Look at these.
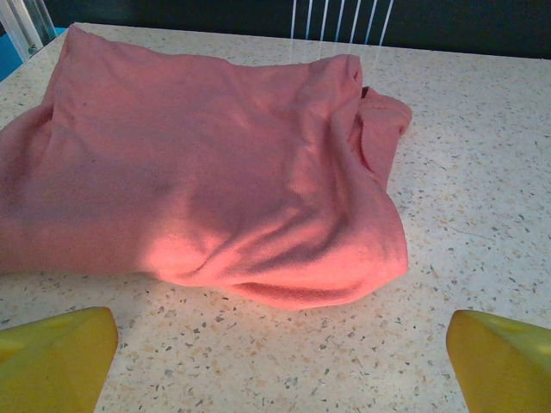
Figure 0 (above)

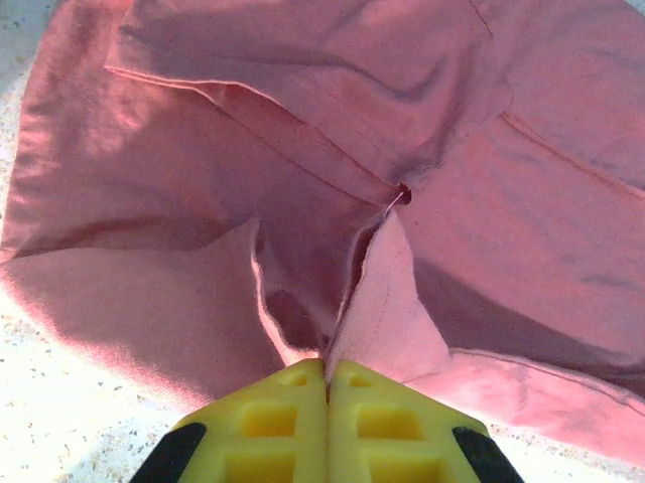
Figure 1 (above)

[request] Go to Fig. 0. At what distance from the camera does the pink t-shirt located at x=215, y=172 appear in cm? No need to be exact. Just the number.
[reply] 19
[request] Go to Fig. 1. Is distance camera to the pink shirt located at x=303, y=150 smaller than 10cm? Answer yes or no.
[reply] No.
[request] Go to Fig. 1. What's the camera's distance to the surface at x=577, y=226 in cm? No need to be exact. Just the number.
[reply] 30
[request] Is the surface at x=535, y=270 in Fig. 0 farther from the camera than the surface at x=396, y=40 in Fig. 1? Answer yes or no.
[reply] No.
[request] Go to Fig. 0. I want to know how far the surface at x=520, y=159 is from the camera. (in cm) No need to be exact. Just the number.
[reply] 27
